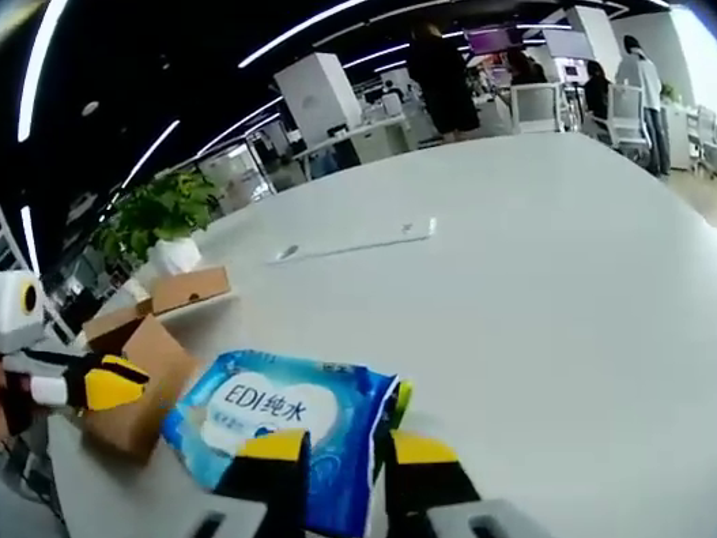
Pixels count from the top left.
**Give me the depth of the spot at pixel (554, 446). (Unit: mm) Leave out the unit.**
109

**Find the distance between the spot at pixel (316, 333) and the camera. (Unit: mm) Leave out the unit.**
277

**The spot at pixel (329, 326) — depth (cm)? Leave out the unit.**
27.9

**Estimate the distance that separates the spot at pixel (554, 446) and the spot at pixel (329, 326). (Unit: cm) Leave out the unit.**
22.3

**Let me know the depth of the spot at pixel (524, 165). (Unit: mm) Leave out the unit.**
466

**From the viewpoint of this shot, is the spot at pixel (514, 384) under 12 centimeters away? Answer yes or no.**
no

